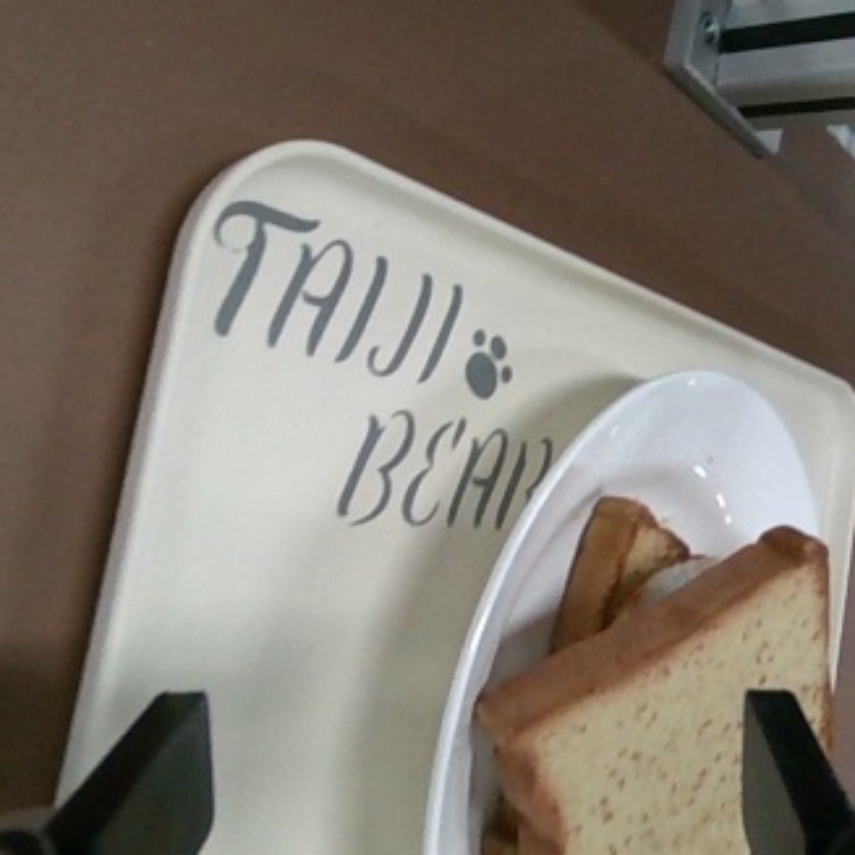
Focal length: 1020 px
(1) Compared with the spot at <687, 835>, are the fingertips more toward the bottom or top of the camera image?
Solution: top
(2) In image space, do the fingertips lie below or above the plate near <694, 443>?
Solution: below
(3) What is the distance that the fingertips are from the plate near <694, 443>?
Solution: 7.6 inches
